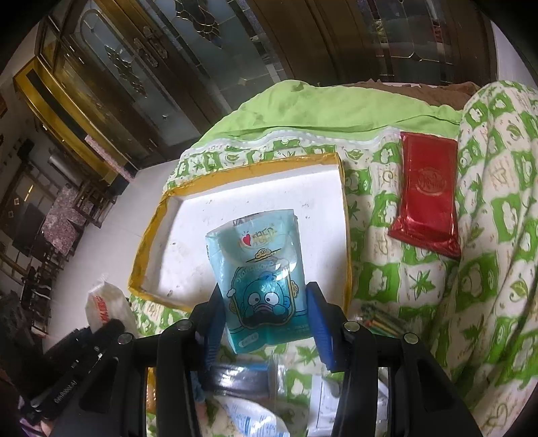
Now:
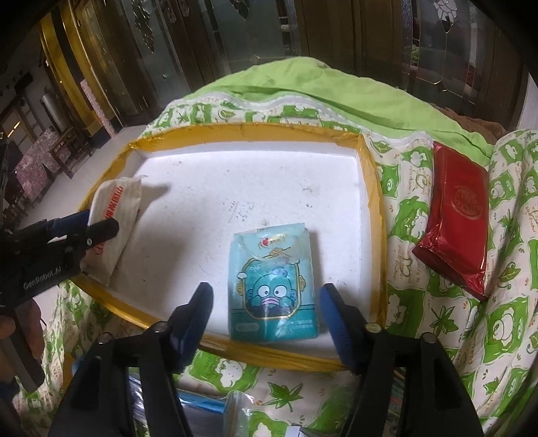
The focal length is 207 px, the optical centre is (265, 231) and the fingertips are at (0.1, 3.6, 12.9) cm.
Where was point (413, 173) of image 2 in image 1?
[380, 171]
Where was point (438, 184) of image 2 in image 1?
[405, 172]
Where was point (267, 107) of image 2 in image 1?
[261, 144]
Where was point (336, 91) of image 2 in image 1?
[313, 111]
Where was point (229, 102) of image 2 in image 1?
[231, 146]
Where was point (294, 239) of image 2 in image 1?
[284, 240]
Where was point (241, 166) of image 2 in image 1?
[257, 197]
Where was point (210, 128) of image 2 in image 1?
[227, 172]
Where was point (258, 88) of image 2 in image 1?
[250, 130]
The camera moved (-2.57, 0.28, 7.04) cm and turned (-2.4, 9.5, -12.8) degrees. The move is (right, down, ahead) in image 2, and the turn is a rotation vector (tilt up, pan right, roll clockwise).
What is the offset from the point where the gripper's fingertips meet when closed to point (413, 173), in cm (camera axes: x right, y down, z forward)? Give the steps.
Match in image 1: (380, 171)
Lens distortion: too large to triangulate
Estimated depth ≈ 14.8 cm
Right of the camera ≈ 13.5 cm
Down from the camera ≈ -5.3 cm
Offset = (right, down, depth) - fingertips = (13.5, -5.3, 14.8) - (0.1, 3.6, 12.9) = (13.4, -8.9, 1.9) cm
If I closed now, would that point be between the fingertips? no
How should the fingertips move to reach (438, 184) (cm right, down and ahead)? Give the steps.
Match in image 1: (405, 172)
Lens distortion: too large to triangulate
Estimated depth ≈ 13.9 cm
Right of the camera ≈ 16.1 cm
Down from the camera ≈ -4.5 cm
Offset = (right, down, depth) - fingertips = (16.1, -4.5, 13.9) - (0.1, 3.6, 12.9) = (16.0, -8.1, 1.0) cm
If I closed now, would that point be between the fingertips? no
